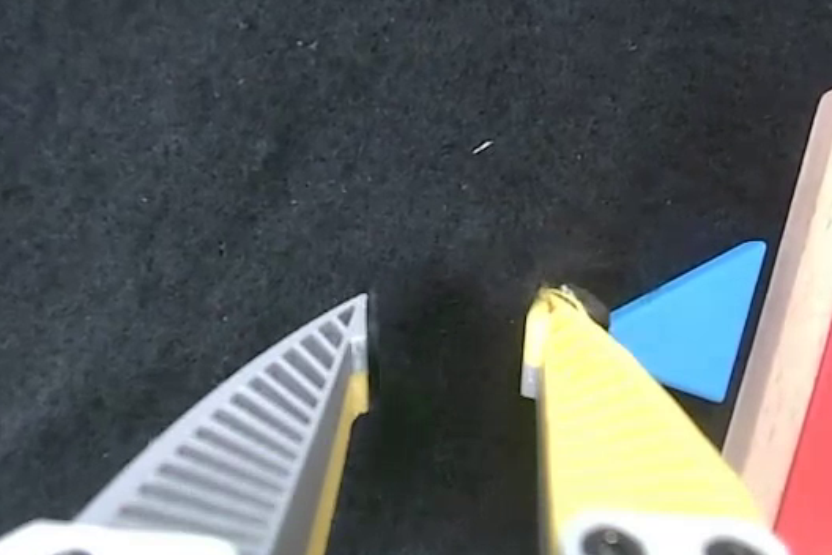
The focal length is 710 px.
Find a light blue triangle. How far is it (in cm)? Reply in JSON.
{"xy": [695, 320], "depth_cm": 14.3}
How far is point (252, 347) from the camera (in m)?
0.140
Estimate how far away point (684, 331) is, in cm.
14.3
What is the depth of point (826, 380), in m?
0.144
